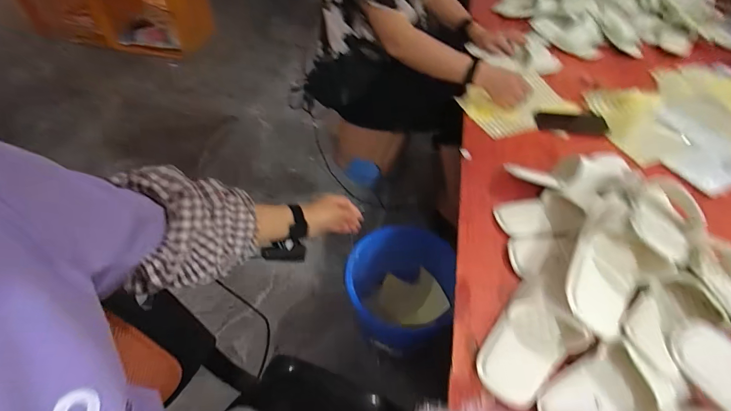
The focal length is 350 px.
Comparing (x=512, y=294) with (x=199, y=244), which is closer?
(x=199, y=244)

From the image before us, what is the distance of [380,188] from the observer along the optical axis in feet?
4.989

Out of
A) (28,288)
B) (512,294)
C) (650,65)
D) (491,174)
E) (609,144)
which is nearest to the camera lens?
(28,288)

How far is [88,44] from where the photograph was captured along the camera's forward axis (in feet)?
6.193

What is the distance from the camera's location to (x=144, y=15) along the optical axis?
1865 millimetres

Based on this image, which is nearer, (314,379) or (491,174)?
(314,379)

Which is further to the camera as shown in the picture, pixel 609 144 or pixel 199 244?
pixel 609 144

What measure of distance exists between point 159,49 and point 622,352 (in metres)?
2.346

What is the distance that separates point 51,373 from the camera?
189mm

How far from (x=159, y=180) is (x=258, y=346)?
2.575ft

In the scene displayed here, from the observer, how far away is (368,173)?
1.357 m

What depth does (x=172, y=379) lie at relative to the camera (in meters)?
0.425

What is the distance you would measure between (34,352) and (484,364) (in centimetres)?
46.0

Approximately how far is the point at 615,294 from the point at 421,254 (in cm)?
53.7

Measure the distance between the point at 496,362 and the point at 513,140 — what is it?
522 millimetres

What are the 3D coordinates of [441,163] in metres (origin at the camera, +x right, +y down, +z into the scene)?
(0.330, -0.184, 1.515)

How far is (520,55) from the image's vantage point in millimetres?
1027

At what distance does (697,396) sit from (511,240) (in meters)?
0.292

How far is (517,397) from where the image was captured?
442 mm

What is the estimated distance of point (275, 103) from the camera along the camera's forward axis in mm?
1751

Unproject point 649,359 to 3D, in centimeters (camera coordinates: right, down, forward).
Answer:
(35.5, 19.3, 43.7)

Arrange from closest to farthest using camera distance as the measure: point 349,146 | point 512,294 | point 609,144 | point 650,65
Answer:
point 512,294, point 609,144, point 650,65, point 349,146

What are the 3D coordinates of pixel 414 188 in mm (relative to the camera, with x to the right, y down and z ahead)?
(210, -74, 1507)
